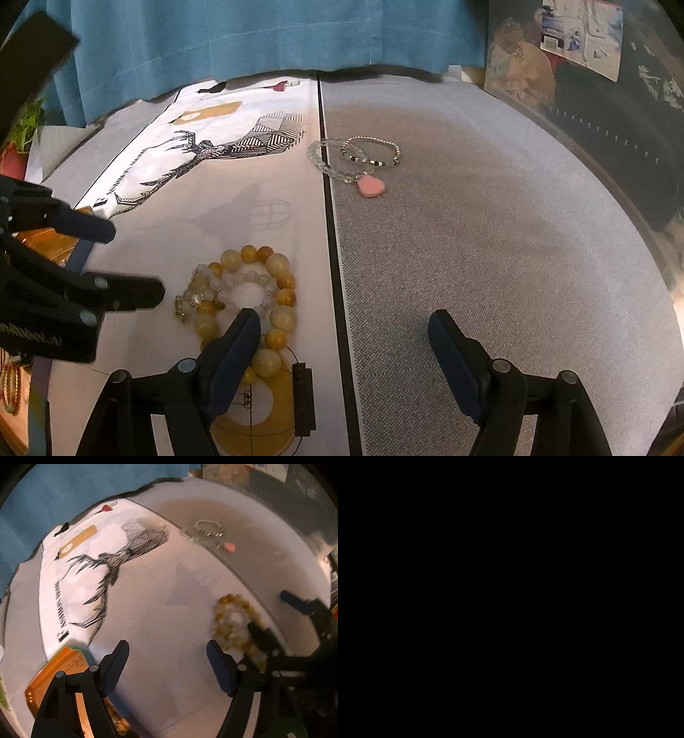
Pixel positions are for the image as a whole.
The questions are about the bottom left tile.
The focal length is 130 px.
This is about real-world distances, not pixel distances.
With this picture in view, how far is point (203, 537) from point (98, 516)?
286mm

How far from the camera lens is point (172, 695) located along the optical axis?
4.43 inches

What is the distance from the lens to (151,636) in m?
0.14

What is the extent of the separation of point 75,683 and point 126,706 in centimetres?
8.3

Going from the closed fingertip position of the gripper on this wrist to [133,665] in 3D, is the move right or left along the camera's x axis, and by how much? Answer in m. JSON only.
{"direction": "left", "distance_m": 0.037}

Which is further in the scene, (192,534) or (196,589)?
(192,534)

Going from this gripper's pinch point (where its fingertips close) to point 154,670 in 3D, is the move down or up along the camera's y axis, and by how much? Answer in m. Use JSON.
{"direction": "down", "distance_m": 0.032}

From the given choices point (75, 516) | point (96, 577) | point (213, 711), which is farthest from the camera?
point (75, 516)

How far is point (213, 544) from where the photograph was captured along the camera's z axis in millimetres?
178

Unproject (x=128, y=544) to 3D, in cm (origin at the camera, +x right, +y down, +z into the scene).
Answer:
(-6.5, -10.4, 19.0)

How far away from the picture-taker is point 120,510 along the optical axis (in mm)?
248

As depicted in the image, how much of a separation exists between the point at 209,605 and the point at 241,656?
0.07m

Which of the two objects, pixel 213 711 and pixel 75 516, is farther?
pixel 75 516

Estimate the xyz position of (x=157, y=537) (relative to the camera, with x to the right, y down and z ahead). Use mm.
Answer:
(-17, -113, 190)

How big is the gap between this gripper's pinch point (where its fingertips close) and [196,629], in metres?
0.03

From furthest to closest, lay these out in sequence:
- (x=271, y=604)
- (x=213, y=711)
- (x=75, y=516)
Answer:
1. (x=75, y=516)
2. (x=271, y=604)
3. (x=213, y=711)

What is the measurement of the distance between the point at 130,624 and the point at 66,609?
0.12 metres

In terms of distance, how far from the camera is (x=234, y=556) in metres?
0.17

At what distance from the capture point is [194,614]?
0.467 ft

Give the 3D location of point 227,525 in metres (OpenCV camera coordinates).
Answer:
(0.115, -0.158, 0.197)

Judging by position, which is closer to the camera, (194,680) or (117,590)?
(194,680)

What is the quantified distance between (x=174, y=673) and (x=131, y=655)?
0.05 metres

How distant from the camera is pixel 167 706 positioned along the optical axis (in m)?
0.11

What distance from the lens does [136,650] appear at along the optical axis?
0.13 metres

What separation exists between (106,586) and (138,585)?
0.160ft

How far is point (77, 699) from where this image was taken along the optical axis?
0.11m

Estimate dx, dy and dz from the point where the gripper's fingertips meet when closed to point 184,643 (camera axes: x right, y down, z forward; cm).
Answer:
(1.7, 0.4, 0.1)
